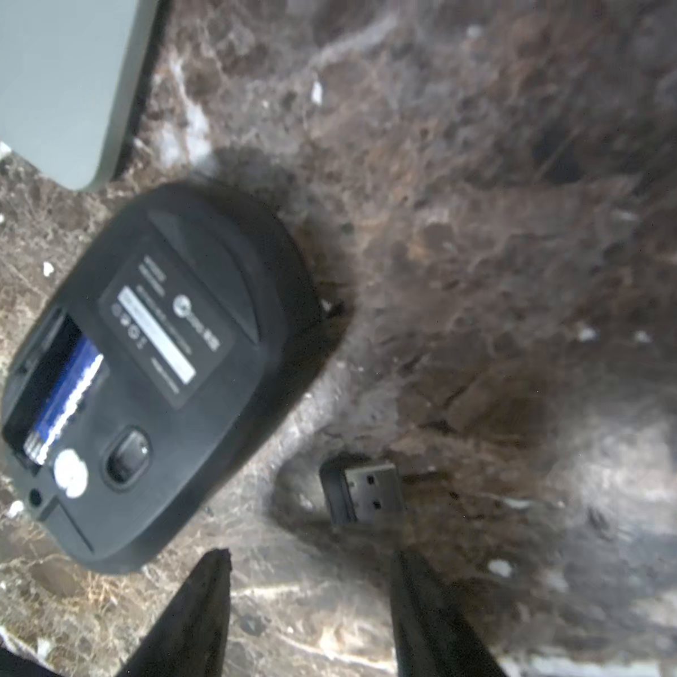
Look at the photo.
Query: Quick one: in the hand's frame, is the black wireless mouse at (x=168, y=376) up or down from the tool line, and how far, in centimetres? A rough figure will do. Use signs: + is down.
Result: -5
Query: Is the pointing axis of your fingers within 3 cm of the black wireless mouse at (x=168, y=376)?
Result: No
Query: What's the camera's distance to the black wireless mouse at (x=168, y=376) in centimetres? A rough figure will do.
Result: 8
